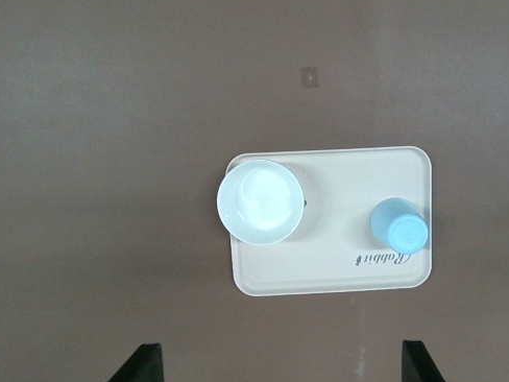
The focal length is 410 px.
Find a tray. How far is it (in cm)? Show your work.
Location: (331, 255)
Endpoints: (328, 150), (335, 291)
Size in pixels = √((335 - 328)² + (291 - 150)²) = 141 px
Physical size ≈ 21.9 cm
Depth = focal length × physical size / size in pixels = 410 × 21.9 / 141 = 63.7 cm
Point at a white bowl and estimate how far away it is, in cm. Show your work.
Location: (261, 196)
Endpoints: (217, 202), (304, 202)
Size in pixels = 304 - 217 = 87 px
Physical size ≈ 12.1 cm
Depth = focal length × physical size / size in pixels = 410 × 12.1 / 87 = 57.0 cm
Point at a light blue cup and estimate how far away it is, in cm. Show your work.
Location: (397, 225)
Endpoints: (383, 243), (416, 210)
Size in pixels = √((416 - 383)² + (243 - 210)²) = 47 px
Physical size ≈ 6.3 cm
Depth = focal length × physical size / size in pixels = 410 × 6.3 / 47 = 55.0 cm
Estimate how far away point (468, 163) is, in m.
0.610
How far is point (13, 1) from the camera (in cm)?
55.7
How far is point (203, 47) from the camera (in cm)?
57.4
